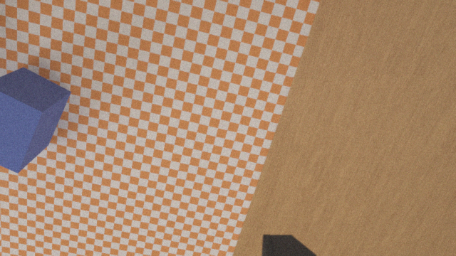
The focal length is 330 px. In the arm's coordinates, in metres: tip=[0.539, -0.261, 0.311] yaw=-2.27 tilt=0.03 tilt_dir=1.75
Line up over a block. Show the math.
Block: at (28, 116)
Where the gripper would land: (191, 66)
Gap right in the picture: about -0.146 m
Gap up in the picture: about -0.033 m
Picture right, in the arm's axes = (cos(yaw), sin(yaw)) = (cos(-2.27), sin(-2.27)) = (-0.644, -0.765)
Picture up, in the arm's axes = (-sin(yaw), cos(yaw)) = (0.765, -0.644)
Move = gap right * picture right + gap up * picture up = -0.146 * (-0.644, -0.765) + (-0.033) * (0.765, -0.644) = (0.069, 0.133) m
Target = tip + move = (0.539, -0.261) + (0.069, 0.133) = (0.608, -0.128) m
Distance to move = sqrt(0.069^2 + 0.133^2) = 0.150 m
Lined up before moving (within 0.02 m)? 0.150 >= 0.02, so no
